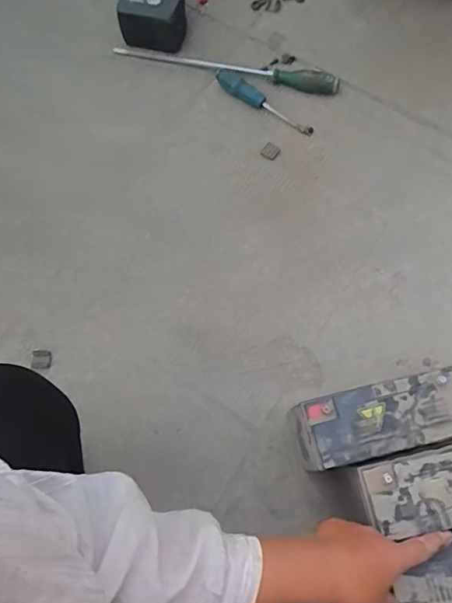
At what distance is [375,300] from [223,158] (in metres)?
0.344

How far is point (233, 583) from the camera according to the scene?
385 millimetres

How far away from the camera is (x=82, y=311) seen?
2.469 feet

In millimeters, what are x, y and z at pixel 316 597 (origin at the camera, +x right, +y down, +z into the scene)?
(75, 245, 411)

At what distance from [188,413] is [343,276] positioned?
1.060 feet

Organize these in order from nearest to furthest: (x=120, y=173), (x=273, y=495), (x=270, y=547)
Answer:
(x=270, y=547) < (x=273, y=495) < (x=120, y=173)

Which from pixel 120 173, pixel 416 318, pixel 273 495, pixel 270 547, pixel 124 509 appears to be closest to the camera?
pixel 124 509

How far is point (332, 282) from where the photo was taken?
77.8 cm

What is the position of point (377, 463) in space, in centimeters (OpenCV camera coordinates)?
(16.7, 17.8, 54.2)

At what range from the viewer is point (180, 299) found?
75.8cm

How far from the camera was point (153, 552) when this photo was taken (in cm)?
34.9

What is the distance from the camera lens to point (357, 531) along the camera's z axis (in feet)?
1.558

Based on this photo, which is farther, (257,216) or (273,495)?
(257,216)

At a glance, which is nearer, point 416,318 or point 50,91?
point 416,318

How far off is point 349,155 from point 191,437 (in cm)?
53.6

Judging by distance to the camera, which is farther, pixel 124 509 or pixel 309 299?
pixel 309 299

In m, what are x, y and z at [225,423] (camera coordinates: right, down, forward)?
(-0.001, 0.175, 0.707)

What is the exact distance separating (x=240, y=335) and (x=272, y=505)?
240mm

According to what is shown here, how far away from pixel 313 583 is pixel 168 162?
67.4 cm

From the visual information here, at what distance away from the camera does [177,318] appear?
74.6 centimetres

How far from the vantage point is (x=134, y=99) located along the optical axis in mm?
956

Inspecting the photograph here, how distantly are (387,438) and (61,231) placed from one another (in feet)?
1.928

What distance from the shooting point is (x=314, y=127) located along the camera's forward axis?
846mm
